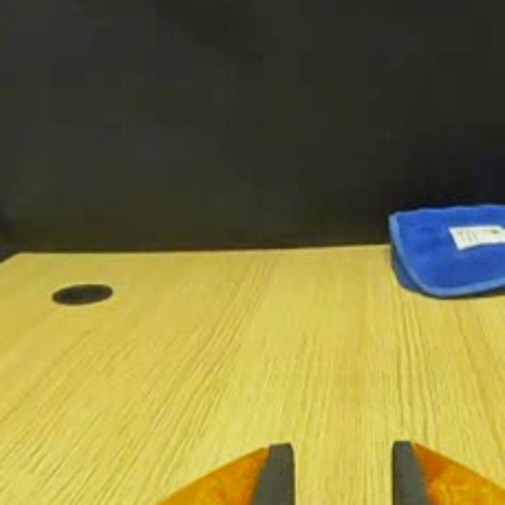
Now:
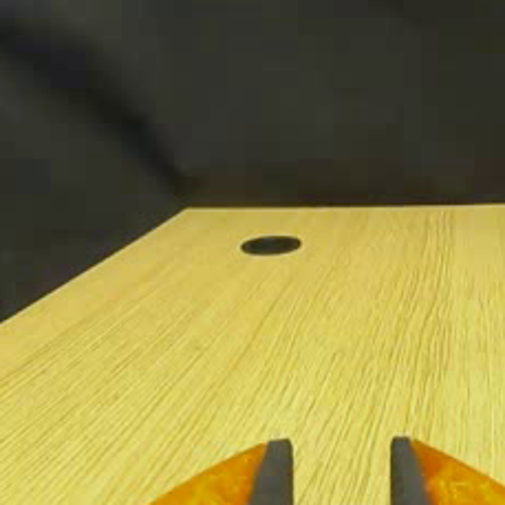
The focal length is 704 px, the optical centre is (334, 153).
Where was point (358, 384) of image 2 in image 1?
[112, 447]
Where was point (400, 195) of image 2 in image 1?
[221, 238]
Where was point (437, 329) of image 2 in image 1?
[210, 389]
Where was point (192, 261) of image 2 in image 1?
out of view
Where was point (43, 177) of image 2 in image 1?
out of view
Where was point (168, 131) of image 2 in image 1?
out of view
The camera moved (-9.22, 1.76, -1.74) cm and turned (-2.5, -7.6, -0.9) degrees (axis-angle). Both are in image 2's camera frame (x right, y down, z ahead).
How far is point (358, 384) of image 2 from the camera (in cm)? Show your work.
Same point in image 1: (112, 447)
Lens distortion: too large to triangulate
Estimated depth ≈ 37.8 cm
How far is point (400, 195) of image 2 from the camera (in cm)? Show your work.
Same point in image 1: (221, 238)
Lens distortion: too large to triangulate
Estimated depth ≈ 75.2 cm
